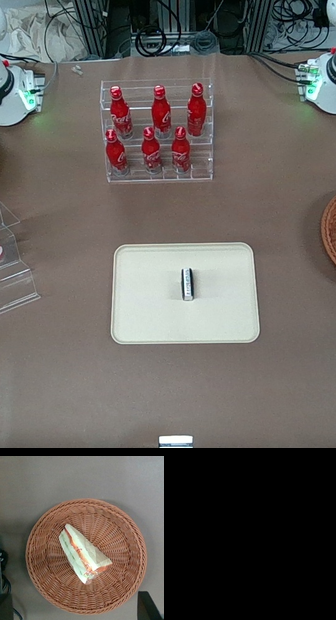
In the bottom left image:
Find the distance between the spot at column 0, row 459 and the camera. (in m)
Approximately 0.547 meters.
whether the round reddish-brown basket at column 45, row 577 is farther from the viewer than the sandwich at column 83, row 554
yep
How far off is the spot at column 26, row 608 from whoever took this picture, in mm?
641 millimeters from the camera.
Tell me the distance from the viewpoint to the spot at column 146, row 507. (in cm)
Close to 52.9 centimeters.
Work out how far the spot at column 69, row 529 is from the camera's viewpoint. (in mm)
Approximately 515 millimeters.
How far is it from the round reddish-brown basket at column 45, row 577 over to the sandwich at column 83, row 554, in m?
Somewhere around 0.155 meters.
